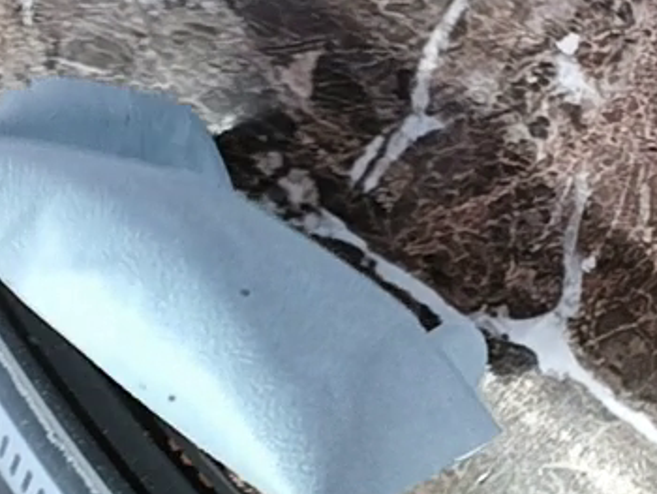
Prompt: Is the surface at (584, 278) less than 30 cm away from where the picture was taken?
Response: yes

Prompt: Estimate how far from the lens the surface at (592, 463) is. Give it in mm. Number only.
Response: 156

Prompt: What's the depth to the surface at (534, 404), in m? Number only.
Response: 0.162

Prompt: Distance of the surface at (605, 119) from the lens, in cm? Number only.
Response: 14.7

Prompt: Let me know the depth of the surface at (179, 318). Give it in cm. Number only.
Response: 10.2

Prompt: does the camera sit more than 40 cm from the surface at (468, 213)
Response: no

